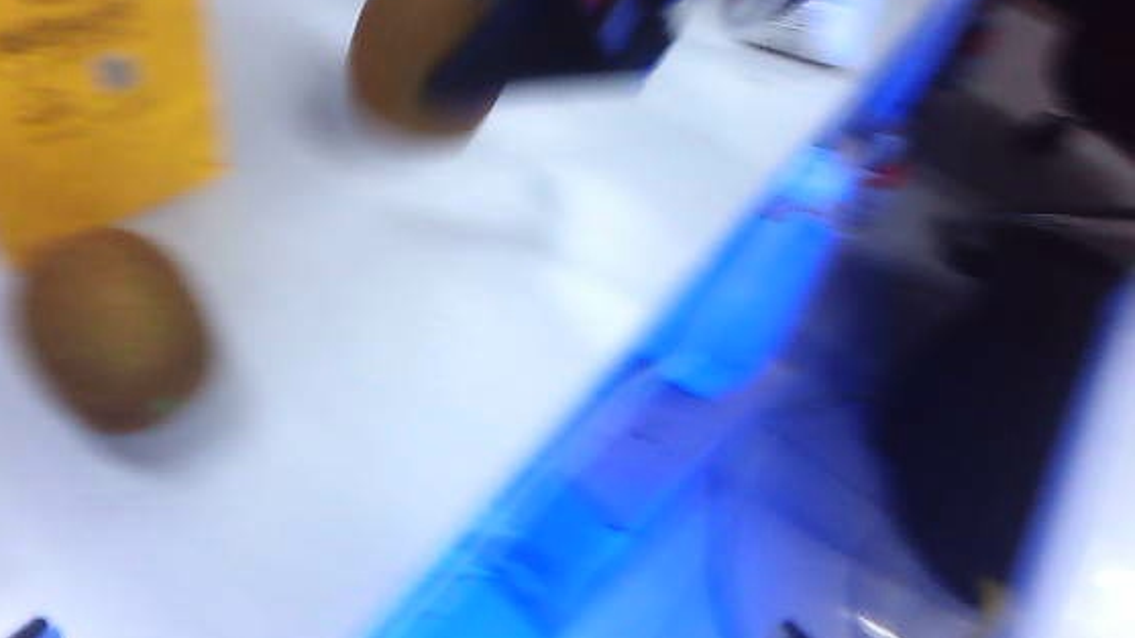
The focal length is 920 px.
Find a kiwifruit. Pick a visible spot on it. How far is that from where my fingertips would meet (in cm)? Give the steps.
Where the fingertips would meet: pixel (409, 634), depth ≈ 9.5 cm
Kiwifruit: pixel (113, 327), depth ≈ 29.3 cm
Forward = object depth − fingertip depth = 29.3 − 9.5 = 19.8 cm
Right of the fingertips ≈ -11.3 cm
Down from the fingertips ≈ -1.8 cm
Distance = √(forward² + right² + down²) = √(19.8² + (-11.3)² + (-1.8)²) = 22.9 cm
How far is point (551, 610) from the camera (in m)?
0.952
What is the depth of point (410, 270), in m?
0.382
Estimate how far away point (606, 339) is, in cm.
37.5
